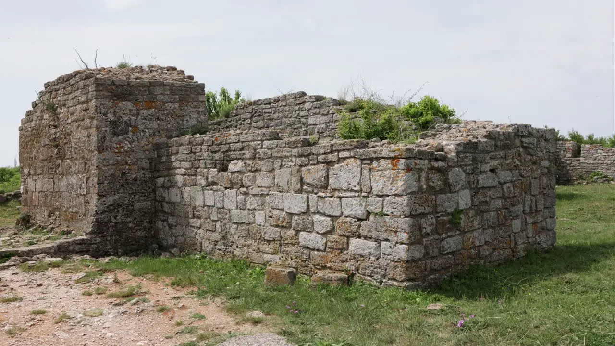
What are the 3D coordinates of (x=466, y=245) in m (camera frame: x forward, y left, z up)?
(7.11, -2.10, -0.96)

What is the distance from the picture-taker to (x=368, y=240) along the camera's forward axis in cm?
662

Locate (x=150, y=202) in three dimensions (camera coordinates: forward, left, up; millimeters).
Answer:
(10320, 3018, -568)

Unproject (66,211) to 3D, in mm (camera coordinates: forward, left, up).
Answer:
(10711, 4821, -772)

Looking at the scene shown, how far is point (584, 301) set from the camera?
19.9 feet

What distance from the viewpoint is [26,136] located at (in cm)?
1241

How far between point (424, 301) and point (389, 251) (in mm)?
710

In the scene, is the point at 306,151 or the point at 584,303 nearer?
the point at 584,303

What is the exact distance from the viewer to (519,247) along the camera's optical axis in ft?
27.1

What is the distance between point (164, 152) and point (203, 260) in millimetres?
2402

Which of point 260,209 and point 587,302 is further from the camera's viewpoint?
point 260,209

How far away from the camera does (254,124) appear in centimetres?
1233

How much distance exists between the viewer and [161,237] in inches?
400

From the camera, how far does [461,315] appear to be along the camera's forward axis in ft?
18.2

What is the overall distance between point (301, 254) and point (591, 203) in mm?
11487

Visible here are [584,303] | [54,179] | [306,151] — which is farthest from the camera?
[54,179]

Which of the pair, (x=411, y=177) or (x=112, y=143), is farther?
(x=112, y=143)

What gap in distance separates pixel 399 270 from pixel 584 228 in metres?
7.29

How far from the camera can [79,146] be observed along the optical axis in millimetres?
10297

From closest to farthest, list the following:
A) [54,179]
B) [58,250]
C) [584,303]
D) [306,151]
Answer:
1. [584,303]
2. [306,151]
3. [58,250]
4. [54,179]

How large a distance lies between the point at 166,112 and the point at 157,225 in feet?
7.18

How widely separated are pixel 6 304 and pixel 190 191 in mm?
3561

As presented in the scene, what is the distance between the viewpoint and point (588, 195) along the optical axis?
1716cm
